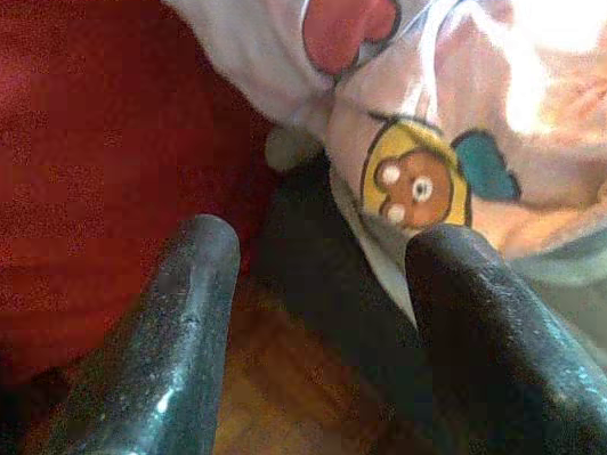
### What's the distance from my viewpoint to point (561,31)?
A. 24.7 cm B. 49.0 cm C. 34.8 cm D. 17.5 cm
A

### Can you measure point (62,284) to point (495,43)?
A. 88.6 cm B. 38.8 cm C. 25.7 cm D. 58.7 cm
B

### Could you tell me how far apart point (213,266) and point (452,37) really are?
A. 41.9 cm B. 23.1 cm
B

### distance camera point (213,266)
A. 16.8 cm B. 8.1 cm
B

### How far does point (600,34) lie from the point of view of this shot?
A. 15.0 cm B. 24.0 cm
B

